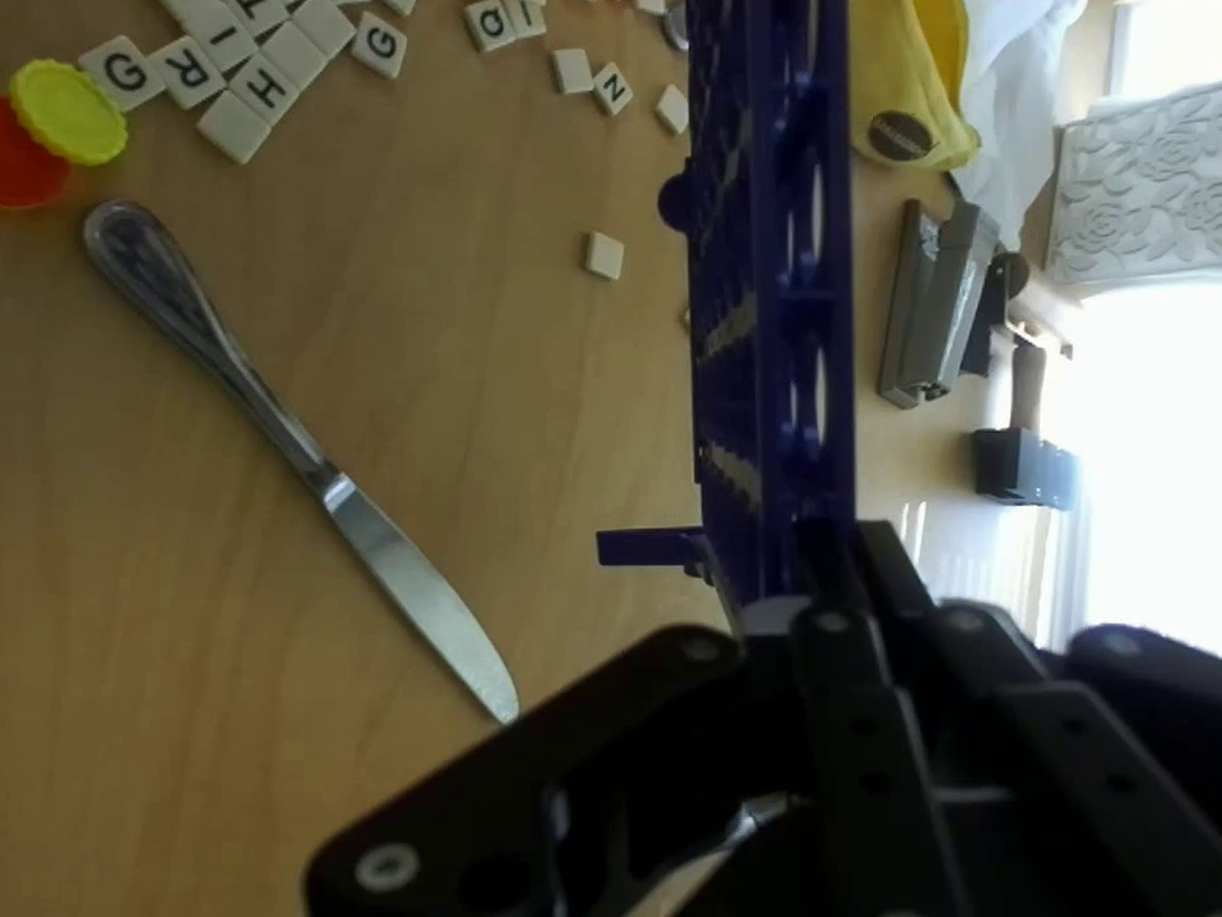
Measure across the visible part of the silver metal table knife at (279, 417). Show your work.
Actual span ≈ 23.5 cm
Opposite edges: (96, 209), (511, 679)
Span in pixels = sqrt((511 - 96)^2 + (679 - 209)^2) = 627 px
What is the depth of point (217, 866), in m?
0.335
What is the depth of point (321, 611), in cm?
36.1
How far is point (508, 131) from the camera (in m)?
0.419
